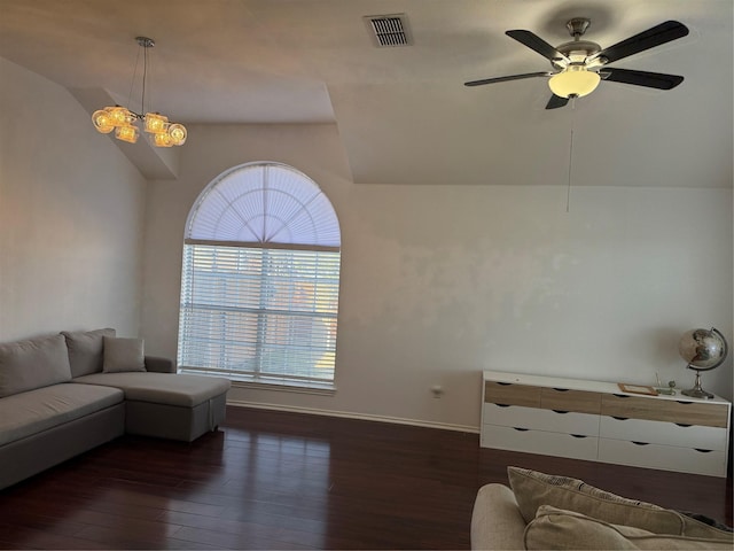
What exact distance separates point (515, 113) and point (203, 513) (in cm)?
368

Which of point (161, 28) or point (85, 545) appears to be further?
point (161, 28)

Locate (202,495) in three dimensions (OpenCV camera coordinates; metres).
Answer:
(-1.09, 1.46, 3.31)

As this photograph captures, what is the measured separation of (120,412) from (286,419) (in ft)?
5.07

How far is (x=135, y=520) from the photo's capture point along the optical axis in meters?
2.95

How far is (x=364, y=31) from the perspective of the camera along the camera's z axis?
10.1 feet

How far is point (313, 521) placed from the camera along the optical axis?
3.05m

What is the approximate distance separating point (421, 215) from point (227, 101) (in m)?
2.16

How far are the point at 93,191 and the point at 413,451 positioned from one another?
3.97 metres

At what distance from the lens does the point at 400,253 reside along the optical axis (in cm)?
517

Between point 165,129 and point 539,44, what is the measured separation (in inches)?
98.6

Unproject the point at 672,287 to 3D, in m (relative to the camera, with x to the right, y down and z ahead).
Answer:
(2.85, 0.11, 4.66)

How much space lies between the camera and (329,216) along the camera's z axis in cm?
541

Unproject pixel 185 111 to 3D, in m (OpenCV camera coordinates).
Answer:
(-1.83, -1.65, 5.03)

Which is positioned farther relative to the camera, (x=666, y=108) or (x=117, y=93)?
(x=117, y=93)

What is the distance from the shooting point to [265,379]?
5520 millimetres

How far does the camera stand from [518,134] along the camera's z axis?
4297 mm

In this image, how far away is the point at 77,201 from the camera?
478cm

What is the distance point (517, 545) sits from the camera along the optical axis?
1518 mm

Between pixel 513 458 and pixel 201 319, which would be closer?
pixel 513 458

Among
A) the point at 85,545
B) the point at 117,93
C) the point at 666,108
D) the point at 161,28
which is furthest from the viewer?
the point at 117,93

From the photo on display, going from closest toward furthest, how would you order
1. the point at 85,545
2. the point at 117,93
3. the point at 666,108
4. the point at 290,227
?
the point at 85,545, the point at 666,108, the point at 117,93, the point at 290,227

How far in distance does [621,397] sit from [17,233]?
5.27 metres
